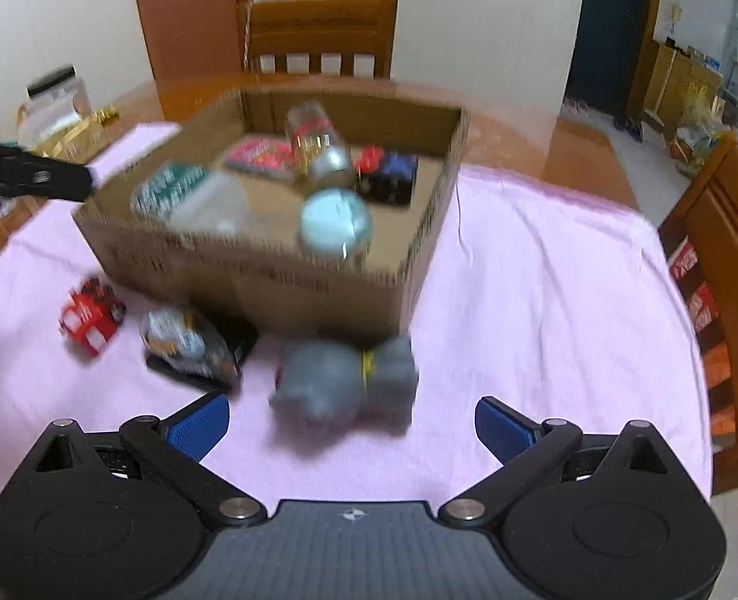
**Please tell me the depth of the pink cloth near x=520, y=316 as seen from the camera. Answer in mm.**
254 millimetres

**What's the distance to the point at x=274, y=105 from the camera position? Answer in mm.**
374 millimetres

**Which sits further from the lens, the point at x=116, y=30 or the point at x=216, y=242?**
the point at x=116, y=30

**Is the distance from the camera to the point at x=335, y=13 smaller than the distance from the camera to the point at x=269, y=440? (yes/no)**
no

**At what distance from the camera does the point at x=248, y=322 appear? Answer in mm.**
241 millimetres

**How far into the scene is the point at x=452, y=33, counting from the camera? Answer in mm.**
1595 millimetres

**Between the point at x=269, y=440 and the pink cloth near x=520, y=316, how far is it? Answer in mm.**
184 millimetres

